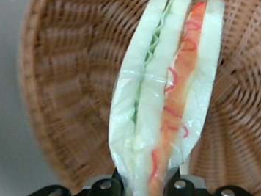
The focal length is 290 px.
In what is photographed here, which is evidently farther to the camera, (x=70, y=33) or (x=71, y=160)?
(x=71, y=160)

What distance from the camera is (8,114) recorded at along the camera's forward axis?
314 mm

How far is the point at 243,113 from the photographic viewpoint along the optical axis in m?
0.230

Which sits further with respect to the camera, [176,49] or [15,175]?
[15,175]

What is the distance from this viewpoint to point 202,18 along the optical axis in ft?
0.478

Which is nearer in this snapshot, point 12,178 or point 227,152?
point 227,152

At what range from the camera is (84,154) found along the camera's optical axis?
0.855 feet

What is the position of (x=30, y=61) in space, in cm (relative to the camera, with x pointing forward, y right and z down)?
(22.3, -7.3, -2.8)

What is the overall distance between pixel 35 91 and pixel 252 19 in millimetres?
177

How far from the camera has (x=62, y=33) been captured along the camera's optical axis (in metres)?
0.229

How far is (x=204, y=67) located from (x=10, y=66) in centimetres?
22.1

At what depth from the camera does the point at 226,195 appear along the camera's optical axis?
0.108 meters

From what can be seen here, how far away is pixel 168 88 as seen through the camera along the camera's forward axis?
133mm

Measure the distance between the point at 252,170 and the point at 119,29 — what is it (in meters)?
0.168

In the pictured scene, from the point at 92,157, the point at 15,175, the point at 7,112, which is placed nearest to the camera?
the point at 92,157

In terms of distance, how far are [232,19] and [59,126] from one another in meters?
0.166

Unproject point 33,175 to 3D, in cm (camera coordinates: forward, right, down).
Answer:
(33.1, -10.2, 8.1)

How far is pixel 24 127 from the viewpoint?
31.4 cm

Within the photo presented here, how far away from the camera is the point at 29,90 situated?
0.764 feet

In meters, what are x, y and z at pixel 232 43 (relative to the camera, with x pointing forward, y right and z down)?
(0.213, 0.080, -0.043)

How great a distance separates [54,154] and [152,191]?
0.143 m

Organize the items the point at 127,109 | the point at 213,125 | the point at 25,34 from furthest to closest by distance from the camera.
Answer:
the point at 213,125 → the point at 25,34 → the point at 127,109

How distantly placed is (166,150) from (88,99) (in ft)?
0.491
